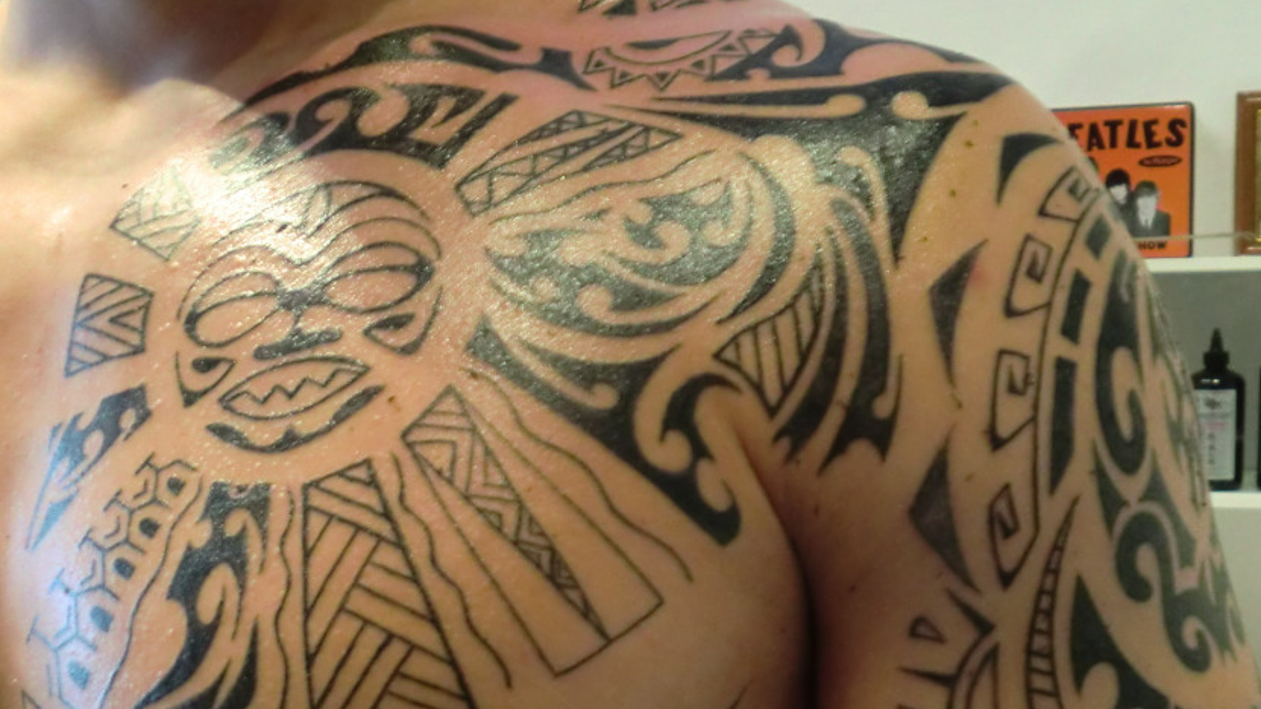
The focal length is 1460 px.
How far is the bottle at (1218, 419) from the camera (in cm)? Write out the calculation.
Edges: (1214, 330), (1228, 490)
Actual span ≈ 19.0 cm
Span in the image = √((1228 - 1214)² + (490 - 330)²) = 161 px
Distance from the camera = focal length × actual span / span in the image = 1460 × 19.0 / 161 = 172.3 cm
